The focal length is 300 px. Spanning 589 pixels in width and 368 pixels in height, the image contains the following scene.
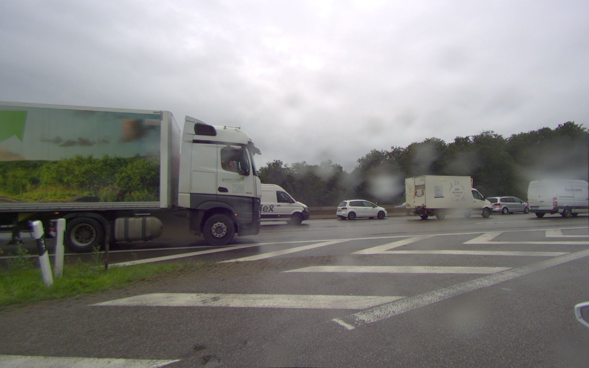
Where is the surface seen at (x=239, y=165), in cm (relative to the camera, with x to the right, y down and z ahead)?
(-186, -66, 974)

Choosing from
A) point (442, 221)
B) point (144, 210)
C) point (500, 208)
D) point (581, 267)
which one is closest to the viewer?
point (581, 267)

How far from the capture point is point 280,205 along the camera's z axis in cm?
1907

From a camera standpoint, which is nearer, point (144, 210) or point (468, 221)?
point (144, 210)

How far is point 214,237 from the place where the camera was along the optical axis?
30.9 feet

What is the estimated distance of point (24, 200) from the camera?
8083 mm

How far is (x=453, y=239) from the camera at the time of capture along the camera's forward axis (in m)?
9.34

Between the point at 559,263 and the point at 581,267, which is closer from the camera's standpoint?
the point at 581,267

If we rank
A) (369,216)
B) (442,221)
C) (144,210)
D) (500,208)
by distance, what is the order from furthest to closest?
(500,208), (369,216), (442,221), (144,210)

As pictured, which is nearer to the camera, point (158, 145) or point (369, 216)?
point (158, 145)

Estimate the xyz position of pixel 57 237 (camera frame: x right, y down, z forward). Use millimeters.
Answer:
(-4032, 830, 5081)

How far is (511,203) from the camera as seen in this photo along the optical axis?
29.8 m

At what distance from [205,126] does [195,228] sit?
3.09 metres

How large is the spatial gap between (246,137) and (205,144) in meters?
1.32

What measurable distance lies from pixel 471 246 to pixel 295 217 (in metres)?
12.3

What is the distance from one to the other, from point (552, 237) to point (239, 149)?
10.2m

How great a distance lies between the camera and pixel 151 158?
8.98 m

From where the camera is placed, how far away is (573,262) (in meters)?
6.22

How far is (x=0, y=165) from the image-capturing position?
26.2 ft

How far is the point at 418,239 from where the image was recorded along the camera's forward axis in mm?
9644

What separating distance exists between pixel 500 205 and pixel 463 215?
375 inches

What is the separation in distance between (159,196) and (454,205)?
71.6 feet

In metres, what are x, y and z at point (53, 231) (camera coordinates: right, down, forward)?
(-4.05, 0.72, 5.03)
